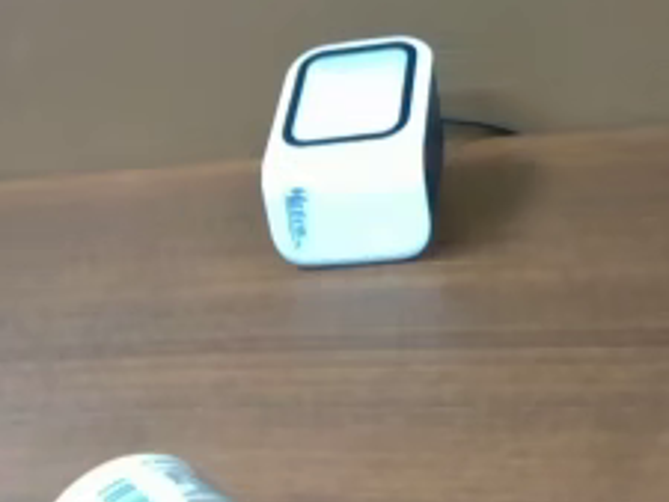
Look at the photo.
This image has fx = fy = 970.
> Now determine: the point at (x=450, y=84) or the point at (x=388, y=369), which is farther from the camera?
I'd go with the point at (x=450, y=84).
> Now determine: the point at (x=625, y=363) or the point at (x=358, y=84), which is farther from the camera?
I'd go with the point at (x=358, y=84).
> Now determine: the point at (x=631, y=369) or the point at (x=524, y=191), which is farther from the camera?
I'd go with the point at (x=524, y=191).
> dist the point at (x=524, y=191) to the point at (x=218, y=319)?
They're about 19 cm apart.
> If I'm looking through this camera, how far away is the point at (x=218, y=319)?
The point at (x=218, y=319) sits about 51 cm away.
